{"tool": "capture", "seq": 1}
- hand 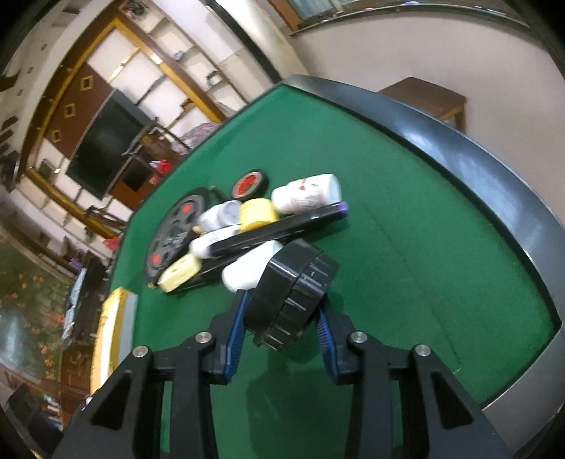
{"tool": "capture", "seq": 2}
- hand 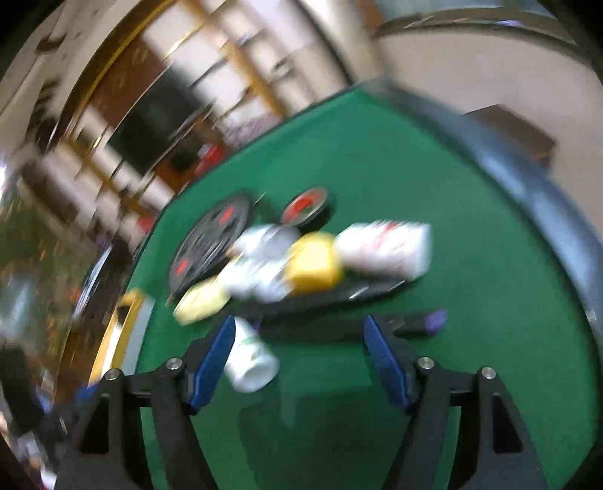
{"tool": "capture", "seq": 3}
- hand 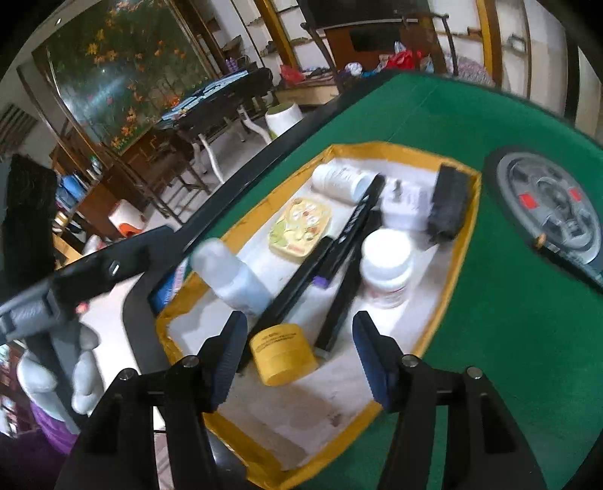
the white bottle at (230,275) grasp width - 3.3 cm
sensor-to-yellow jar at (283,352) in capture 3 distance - 14.3 cm
